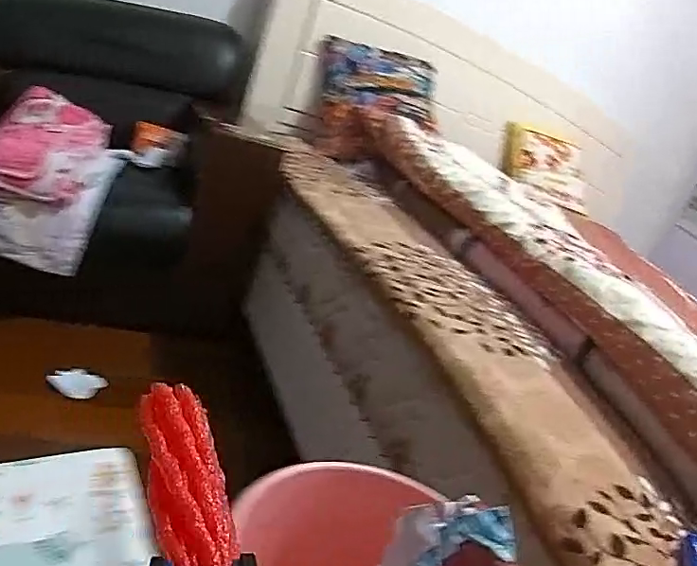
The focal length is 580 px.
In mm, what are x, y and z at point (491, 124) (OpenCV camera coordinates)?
(560, -620, 2150)

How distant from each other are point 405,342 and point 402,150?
0.740 metres

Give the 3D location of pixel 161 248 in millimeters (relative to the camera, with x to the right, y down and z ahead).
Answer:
(-418, -87, 1285)

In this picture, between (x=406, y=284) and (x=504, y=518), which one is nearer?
(x=504, y=518)

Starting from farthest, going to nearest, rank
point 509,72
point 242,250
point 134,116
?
1. point 509,72
2. point 134,116
3. point 242,250

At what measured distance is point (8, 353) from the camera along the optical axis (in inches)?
44.01

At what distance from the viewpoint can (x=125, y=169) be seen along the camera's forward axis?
52.91 inches

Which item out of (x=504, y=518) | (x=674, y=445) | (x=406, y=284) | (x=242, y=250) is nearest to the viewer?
(x=504, y=518)

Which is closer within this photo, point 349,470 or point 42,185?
point 349,470

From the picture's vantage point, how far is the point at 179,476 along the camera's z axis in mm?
124

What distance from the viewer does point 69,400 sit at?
107.2 cm

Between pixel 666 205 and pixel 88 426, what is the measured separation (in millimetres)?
2924

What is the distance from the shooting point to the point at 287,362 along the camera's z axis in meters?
1.194

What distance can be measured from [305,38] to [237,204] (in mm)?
786

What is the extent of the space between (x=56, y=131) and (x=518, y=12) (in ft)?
5.780

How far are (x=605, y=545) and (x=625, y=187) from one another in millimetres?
2517

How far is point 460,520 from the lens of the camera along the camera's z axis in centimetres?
21.0

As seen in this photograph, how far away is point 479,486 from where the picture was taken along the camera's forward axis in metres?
0.656

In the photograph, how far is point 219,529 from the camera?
117 mm

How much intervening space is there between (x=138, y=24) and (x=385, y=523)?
1.646m

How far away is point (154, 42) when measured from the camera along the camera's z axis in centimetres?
158.9

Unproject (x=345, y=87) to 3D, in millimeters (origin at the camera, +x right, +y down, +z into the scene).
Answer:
(16, -620, 1785)

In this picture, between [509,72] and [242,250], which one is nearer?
[242,250]
